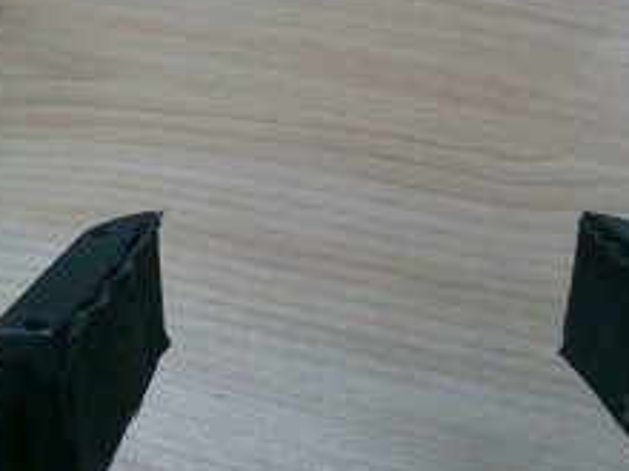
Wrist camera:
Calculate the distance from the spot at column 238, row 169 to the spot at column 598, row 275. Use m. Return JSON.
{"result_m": 0.126}
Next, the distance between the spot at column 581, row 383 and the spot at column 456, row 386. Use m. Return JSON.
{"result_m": 0.029}
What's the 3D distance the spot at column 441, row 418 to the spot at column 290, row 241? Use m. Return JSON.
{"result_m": 0.063}
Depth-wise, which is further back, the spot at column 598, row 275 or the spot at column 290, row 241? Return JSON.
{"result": "spot at column 290, row 241"}
